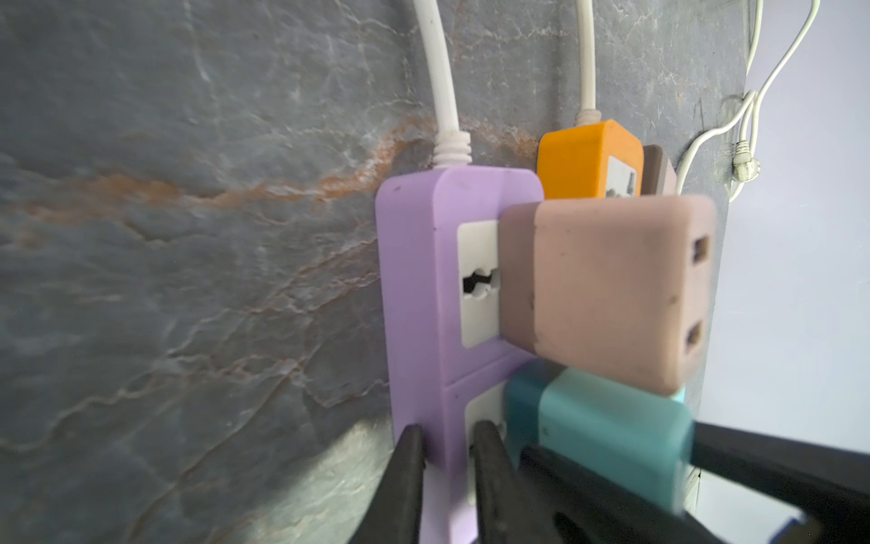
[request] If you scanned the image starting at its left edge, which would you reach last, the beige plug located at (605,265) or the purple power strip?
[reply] The beige plug
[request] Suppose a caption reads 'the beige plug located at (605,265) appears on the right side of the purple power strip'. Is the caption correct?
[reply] Yes
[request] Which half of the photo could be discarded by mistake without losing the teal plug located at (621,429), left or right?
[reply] Left
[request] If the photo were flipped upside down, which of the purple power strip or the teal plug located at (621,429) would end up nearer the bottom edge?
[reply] The purple power strip
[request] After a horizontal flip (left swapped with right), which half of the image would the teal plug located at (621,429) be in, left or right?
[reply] Left
